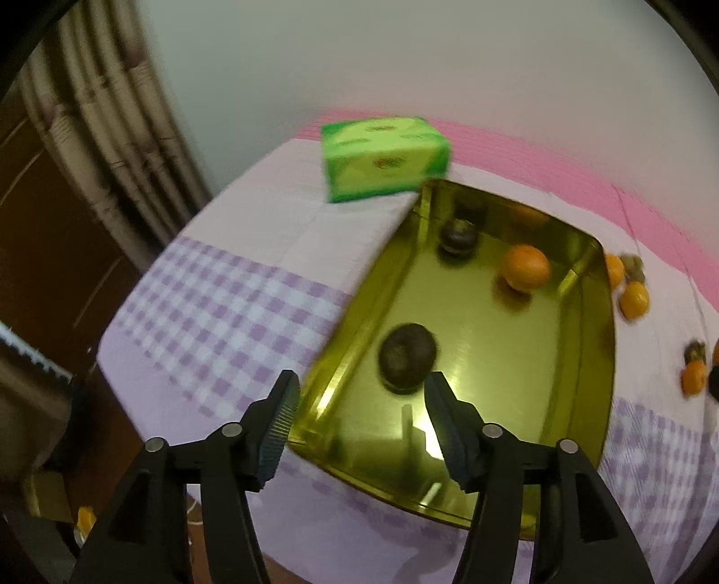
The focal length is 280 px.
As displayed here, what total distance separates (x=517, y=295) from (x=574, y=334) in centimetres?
6.3

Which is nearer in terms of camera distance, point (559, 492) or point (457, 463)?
point (559, 492)

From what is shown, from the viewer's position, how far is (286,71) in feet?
1.378

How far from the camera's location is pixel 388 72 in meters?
0.361

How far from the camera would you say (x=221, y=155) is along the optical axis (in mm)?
732

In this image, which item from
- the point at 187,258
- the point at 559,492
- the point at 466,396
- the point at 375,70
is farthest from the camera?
the point at 375,70

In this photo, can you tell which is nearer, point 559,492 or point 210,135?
point 559,492

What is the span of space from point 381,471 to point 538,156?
1.574 feet

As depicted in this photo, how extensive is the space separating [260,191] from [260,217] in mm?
60

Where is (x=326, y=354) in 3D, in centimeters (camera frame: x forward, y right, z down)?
(15.2, -1.9, 2.8)

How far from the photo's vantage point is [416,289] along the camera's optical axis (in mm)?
218

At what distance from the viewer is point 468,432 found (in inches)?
2.94

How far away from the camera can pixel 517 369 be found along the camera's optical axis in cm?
17.4

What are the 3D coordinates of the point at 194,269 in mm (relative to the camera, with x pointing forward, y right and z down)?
(258, -179, -37)

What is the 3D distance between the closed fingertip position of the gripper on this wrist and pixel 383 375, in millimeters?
41

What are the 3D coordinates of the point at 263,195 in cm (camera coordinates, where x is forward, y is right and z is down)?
(31.4, -12.3, -13.6)

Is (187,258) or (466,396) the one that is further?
(187,258)

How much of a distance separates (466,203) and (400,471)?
0.221 meters

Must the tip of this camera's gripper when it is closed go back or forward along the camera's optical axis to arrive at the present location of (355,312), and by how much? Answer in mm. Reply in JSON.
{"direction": "forward", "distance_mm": 42}

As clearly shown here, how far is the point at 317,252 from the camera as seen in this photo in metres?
0.248

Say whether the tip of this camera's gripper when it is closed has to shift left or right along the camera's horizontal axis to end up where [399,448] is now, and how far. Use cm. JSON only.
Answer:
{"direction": "right", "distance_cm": 2.4}

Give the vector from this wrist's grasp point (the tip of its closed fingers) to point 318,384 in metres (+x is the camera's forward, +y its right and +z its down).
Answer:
(0.023, -0.024, 0.011)

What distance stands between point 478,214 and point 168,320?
316 mm

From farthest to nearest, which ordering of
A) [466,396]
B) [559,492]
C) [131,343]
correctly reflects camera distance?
1. [131,343]
2. [466,396]
3. [559,492]

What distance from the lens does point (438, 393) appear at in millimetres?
96

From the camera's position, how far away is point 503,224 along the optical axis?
223mm

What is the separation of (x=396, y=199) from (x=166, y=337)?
274 millimetres
